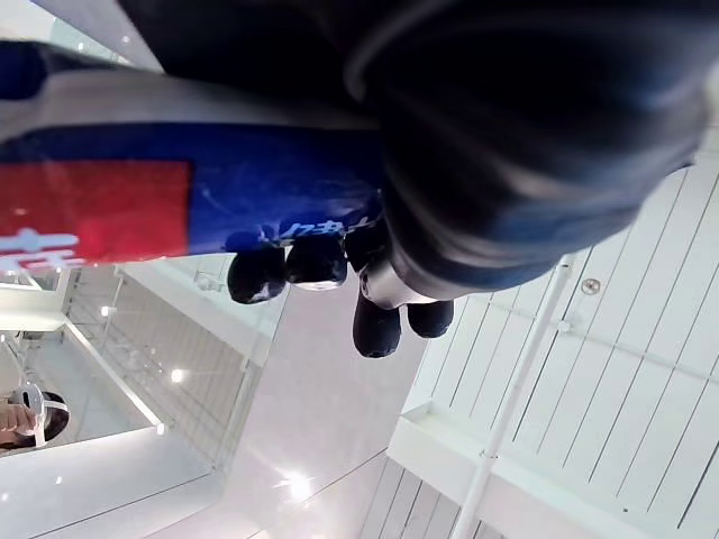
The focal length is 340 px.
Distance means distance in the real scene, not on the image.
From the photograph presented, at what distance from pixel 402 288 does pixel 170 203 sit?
0.228 ft

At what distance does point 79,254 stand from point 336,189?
59mm

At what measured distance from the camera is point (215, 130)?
0.07 meters

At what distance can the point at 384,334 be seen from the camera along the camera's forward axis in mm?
137

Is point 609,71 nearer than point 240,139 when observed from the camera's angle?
Yes

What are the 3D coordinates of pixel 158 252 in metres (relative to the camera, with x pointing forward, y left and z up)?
(0.078, 0.049, 0.007)

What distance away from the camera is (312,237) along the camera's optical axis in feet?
0.35

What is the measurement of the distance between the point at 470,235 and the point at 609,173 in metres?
0.02

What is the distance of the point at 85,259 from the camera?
7.5 cm

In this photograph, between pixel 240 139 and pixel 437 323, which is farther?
pixel 437 323

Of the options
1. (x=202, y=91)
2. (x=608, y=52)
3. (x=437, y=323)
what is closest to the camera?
(x=608, y=52)

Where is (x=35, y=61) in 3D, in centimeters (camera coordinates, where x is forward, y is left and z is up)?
(5.0, 5.1, 3.3)

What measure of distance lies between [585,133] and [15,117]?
87 mm

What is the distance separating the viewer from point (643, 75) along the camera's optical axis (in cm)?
4.4

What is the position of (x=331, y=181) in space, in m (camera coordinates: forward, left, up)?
(0.085, 0.010, 0.025)

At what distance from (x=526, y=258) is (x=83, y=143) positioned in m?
0.08

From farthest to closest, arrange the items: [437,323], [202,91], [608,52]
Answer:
1. [437,323]
2. [202,91]
3. [608,52]

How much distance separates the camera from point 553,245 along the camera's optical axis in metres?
0.07

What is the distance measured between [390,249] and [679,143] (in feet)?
0.19

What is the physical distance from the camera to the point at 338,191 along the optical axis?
0.291 ft

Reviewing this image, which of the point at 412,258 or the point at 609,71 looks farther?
the point at 412,258

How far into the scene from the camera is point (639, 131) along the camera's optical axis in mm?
48

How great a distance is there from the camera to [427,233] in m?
0.07
